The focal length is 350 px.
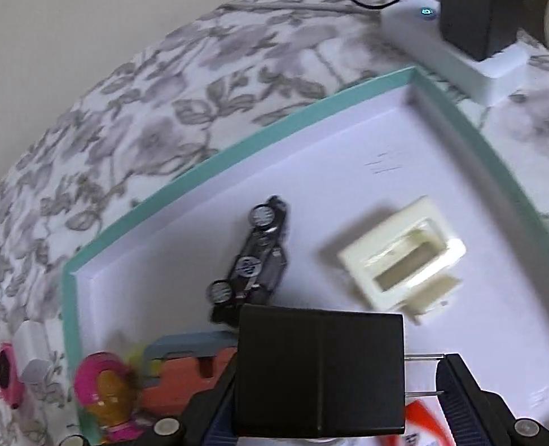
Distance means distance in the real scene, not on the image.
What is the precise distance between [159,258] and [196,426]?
17.3 centimetres

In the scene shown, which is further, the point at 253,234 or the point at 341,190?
the point at 341,190

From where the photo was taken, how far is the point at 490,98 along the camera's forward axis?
18.9cm

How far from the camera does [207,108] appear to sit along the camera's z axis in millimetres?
288

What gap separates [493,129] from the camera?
0.186 m

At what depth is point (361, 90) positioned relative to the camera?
0.200 m

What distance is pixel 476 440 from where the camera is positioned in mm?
63

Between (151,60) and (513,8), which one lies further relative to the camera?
(151,60)

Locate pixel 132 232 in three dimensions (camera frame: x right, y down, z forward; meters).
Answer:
(-0.104, 0.004, 0.239)

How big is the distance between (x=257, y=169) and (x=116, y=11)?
354 mm

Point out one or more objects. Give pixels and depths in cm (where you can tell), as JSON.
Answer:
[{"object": "tray", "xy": [246, 135]}, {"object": "black plug adapter", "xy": [320, 372], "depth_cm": 9.2}, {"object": "cream clip", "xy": [402, 259], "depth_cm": 15.1}, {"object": "black toy car", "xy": [252, 259], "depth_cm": 17.1}]

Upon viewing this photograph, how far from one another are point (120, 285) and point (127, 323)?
3.1 centimetres

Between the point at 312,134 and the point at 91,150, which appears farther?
the point at 91,150

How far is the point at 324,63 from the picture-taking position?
26.0cm

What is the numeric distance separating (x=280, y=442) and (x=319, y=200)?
13.9 cm

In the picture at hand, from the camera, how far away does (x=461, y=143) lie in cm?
17.6

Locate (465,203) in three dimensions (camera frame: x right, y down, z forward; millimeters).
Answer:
(104, -13, 171)

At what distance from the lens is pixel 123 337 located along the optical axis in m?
0.223
